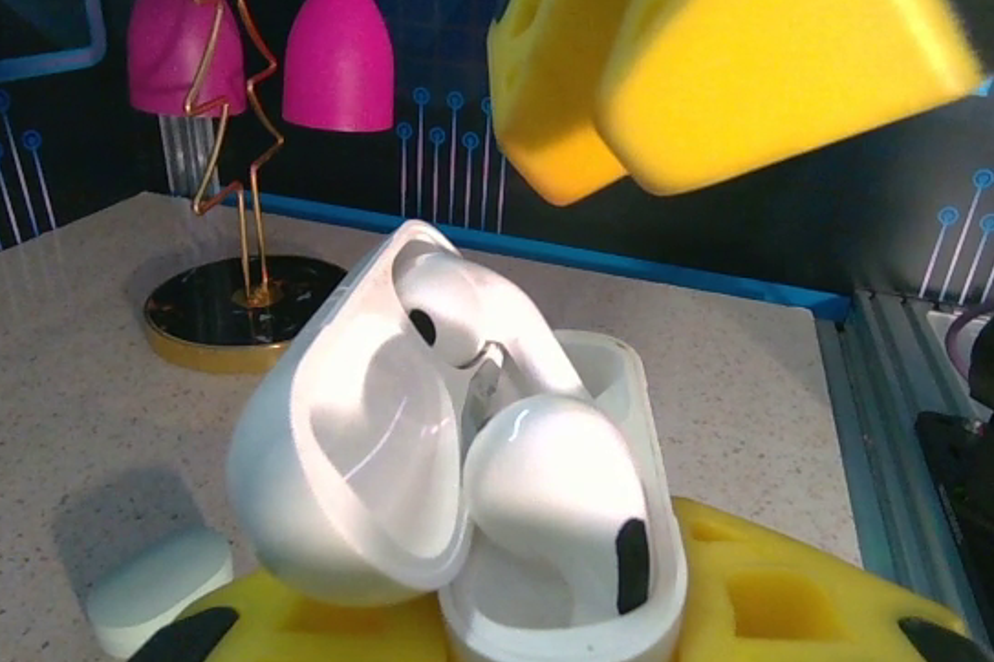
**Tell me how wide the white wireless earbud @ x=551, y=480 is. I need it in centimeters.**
about 1.2 cm

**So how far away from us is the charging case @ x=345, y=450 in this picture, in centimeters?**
about 5.5 cm

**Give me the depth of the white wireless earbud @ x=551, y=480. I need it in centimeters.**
about 5.8 cm

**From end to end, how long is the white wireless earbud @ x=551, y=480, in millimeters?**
about 18 mm

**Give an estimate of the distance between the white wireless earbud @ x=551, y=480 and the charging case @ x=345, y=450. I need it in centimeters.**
about 1.7 cm

